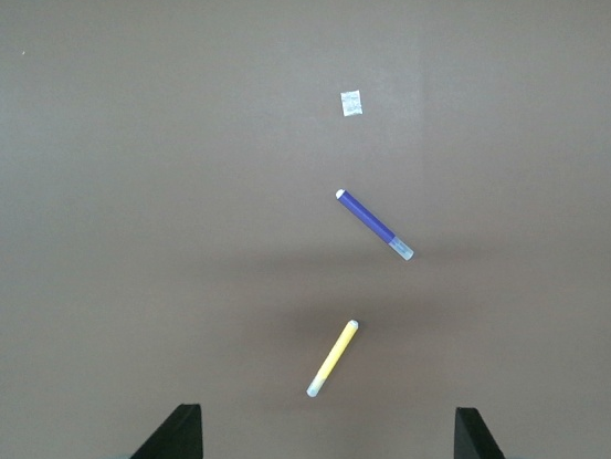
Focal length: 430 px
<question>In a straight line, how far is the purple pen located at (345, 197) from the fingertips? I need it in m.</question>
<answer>about 0.425 m</answer>
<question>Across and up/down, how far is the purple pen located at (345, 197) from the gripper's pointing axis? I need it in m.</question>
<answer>left 0.006 m and up 0.102 m</answer>
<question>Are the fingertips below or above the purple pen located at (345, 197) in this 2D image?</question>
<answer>below</answer>
